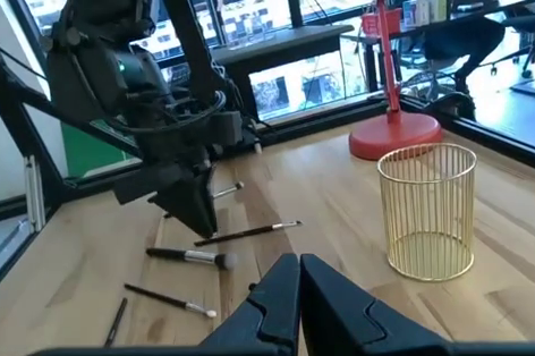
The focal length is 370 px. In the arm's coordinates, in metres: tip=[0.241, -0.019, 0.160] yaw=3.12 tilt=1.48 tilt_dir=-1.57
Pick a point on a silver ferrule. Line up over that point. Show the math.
Silver ferrule: at (192, 255)
Where the gripper would land: below the picture
Gap right in the picture ≈ -0.148 m
Gap up in the picture ≈ 0.284 m
Picture right, in the arm's axes = (cos(yaw), sin(yaw)) = (cos(3.12), sin(3.12)) = (-1.000, 0.022)
Picture up, in the arm's axes = (-sin(yaw), cos(yaw)) = (-0.022, -1.000)
Move = gap right × picture right + gap up × picture up = -0.148 × (-1.000, 0.022) + 0.284 × (-0.022, -1.000) = (0.142, -0.287) m
Goal = tip + move = (0.241, -0.019) + (0.142, -0.287) = (0.383, -0.306) m
Length of the move = √(0.142² + (-0.287)²) = 0.320 m
Lined up before the move (within 0.02 m)? 0.320 ≥ 0.02, so no
